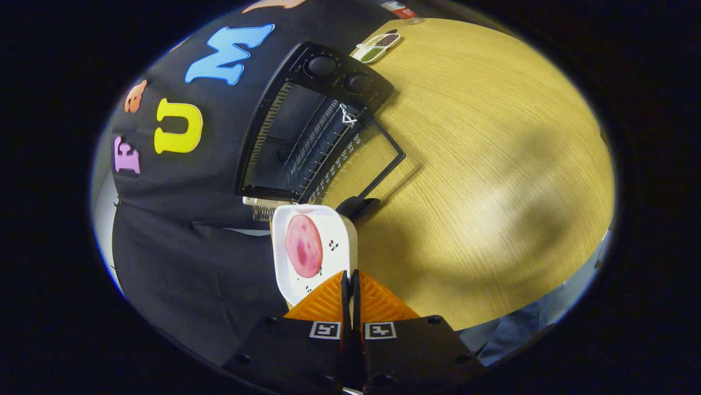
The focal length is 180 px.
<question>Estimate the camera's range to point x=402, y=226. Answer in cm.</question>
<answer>About 22 centimetres.</answer>
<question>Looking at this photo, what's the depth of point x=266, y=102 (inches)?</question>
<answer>About 7 inches.</answer>
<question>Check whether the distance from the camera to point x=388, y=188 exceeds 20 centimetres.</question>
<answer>Yes.</answer>
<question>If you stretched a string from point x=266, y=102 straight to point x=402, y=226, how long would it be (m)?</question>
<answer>About 0.26 metres.</answer>
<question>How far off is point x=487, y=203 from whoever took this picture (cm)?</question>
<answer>About 15 centimetres.</answer>
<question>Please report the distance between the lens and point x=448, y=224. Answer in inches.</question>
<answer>About 7 inches.</answer>
